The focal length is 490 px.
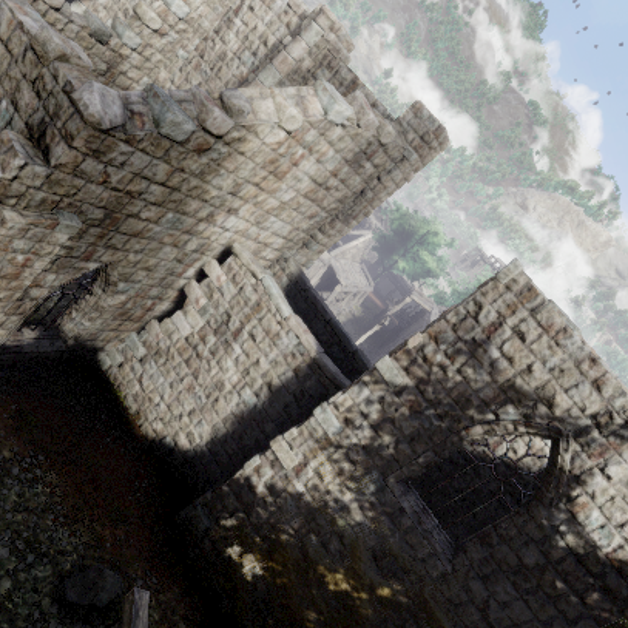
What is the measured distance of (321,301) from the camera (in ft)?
51.3

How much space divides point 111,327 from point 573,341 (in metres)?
11.1

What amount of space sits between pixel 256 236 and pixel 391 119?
5.62m

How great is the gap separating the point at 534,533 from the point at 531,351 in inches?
131

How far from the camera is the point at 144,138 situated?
867 centimetres

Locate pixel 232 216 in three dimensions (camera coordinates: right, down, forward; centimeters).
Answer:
(-211, -246, 1256)

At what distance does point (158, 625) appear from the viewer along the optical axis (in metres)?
10.0

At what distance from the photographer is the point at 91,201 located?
9129 millimetres

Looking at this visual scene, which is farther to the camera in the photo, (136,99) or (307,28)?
(307,28)

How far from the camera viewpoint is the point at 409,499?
32.5 feet

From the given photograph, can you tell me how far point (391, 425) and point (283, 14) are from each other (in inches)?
581

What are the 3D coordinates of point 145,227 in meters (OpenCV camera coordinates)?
(-3.73, -1.89, 10.78)

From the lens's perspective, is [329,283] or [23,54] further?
[329,283]

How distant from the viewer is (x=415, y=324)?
4461 centimetres

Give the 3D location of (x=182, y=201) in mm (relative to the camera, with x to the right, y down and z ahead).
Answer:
(-2905, -2463, 10820)

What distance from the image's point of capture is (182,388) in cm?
1347

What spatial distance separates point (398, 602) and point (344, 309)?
36.9m

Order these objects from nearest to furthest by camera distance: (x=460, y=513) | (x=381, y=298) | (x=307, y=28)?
(x=460, y=513)
(x=307, y=28)
(x=381, y=298)

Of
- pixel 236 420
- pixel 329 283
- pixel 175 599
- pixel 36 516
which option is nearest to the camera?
pixel 36 516

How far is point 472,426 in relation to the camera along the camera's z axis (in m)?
9.46

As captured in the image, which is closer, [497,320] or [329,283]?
[497,320]

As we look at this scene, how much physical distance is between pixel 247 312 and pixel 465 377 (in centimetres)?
578

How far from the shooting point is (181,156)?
9626 mm
